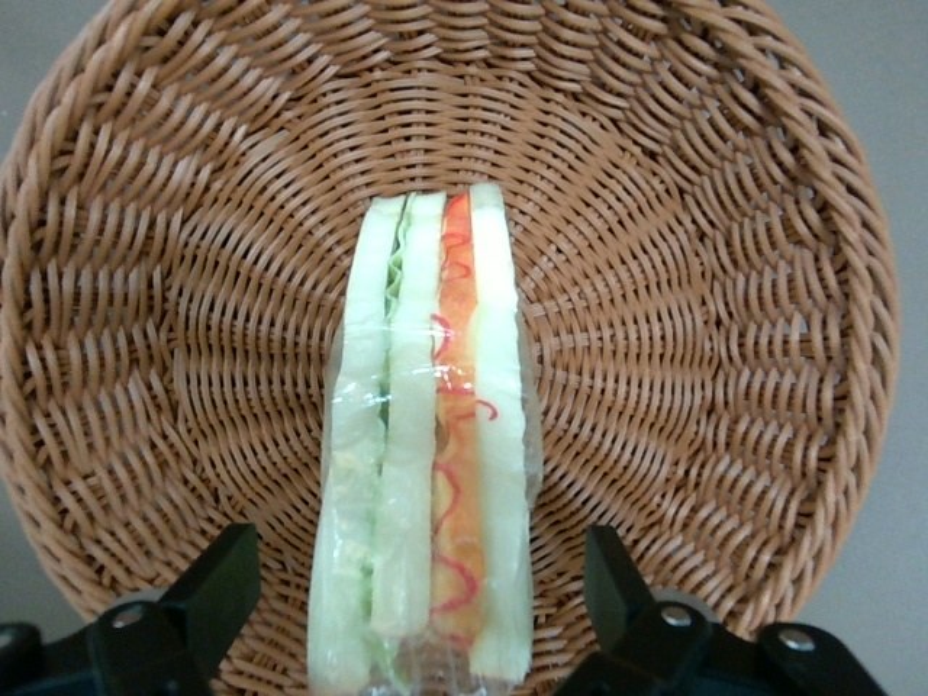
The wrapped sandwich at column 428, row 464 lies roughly 0.04 m from the fingertips.
